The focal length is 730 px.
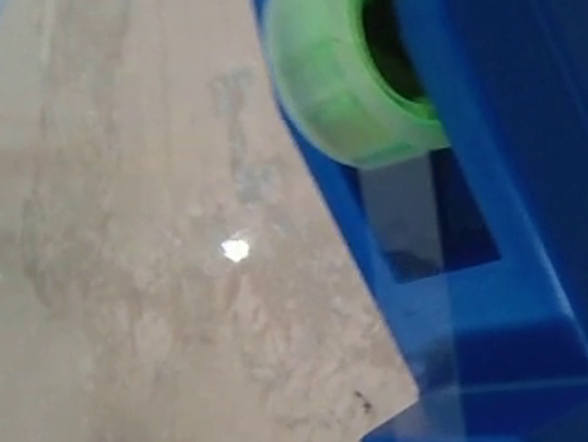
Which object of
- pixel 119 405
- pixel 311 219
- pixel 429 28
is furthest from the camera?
pixel 119 405

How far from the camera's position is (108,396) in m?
0.427

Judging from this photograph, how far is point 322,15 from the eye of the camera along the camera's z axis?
5.03 inches

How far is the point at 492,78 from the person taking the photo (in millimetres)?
126

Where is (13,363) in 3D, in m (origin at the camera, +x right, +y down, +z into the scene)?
(-0.208, 0.107, 0.564)

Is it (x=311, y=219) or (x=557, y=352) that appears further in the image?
(x=311, y=219)

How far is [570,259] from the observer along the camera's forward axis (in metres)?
0.128

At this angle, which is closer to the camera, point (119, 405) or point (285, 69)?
point (285, 69)

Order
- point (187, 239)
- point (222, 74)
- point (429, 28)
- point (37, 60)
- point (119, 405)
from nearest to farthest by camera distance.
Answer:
point (429, 28), point (222, 74), point (187, 239), point (119, 405), point (37, 60)

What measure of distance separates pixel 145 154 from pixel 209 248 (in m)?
0.070

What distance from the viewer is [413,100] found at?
5.31 inches

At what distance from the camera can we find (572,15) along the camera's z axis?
14.1 cm

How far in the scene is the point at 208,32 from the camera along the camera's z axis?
30.9 centimetres

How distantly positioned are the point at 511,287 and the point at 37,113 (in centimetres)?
39.8

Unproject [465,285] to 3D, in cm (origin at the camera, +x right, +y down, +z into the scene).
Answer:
(3.4, 1.3, 14.2)

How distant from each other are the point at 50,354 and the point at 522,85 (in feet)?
1.420

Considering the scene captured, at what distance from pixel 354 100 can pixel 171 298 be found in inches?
9.53

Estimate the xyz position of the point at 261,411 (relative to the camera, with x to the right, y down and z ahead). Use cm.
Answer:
(-1.3, 7.9, 30.1)

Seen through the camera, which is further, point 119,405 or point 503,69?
point 119,405

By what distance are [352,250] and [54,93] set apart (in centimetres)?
33.1

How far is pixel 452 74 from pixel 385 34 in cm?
1.5

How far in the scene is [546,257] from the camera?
0.127 meters

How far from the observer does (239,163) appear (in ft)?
0.982
